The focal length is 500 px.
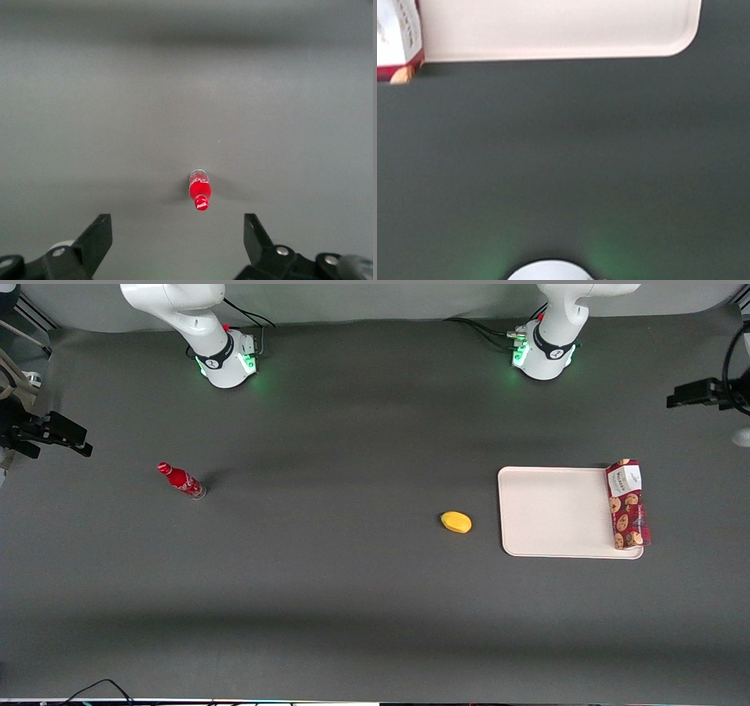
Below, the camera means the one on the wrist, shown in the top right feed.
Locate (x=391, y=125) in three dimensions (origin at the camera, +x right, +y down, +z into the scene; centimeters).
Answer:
(-21.1, -1.7, 60.4)

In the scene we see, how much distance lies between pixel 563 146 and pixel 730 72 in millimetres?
224

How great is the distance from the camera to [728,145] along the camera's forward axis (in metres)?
0.667

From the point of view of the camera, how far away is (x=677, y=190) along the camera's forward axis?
2.269 ft

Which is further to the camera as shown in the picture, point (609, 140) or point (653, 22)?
point (609, 140)

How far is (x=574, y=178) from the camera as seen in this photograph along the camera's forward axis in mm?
667

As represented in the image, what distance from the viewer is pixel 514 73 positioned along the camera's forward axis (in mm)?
593

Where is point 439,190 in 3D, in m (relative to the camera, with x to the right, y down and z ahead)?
(-0.164, 0.067, 0.653)

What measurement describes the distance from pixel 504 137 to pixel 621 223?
21.4cm

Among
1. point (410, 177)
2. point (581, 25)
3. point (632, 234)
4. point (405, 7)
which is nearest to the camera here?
point (405, 7)

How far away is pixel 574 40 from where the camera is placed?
1.908 feet

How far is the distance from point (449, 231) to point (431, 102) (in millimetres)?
194

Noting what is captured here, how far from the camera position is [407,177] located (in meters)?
0.640

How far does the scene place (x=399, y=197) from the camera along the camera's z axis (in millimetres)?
653

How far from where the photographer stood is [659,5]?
573mm

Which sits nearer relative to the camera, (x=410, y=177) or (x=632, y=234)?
(x=410, y=177)

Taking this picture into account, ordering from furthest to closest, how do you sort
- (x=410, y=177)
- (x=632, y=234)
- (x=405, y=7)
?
(x=632, y=234) → (x=410, y=177) → (x=405, y=7)

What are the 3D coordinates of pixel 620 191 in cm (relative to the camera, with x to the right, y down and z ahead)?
(7.6, 7.0, 68.3)

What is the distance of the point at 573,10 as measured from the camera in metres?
0.566

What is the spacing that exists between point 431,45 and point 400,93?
0.071 m

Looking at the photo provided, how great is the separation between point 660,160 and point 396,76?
352 millimetres

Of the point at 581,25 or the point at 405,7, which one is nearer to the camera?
the point at 405,7

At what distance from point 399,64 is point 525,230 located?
30.3 centimetres
